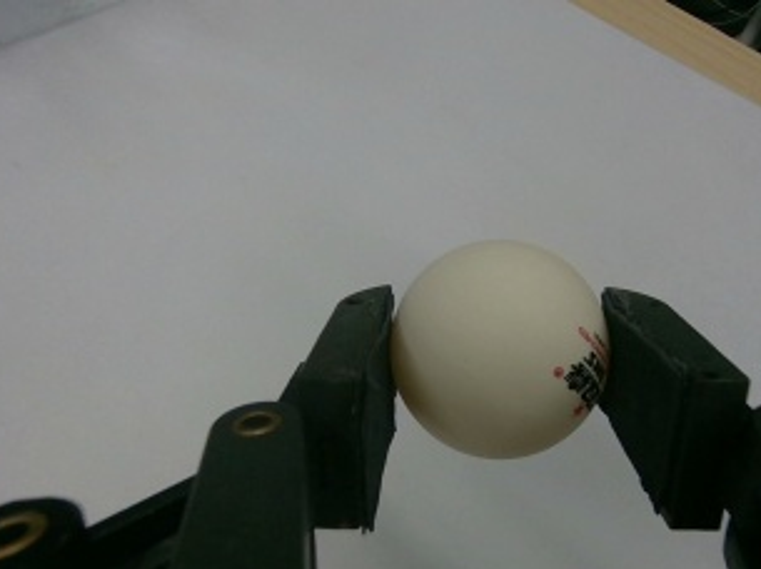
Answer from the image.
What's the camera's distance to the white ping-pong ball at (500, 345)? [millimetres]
80 mm.

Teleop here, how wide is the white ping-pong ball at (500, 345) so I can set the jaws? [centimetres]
3.5 cm.

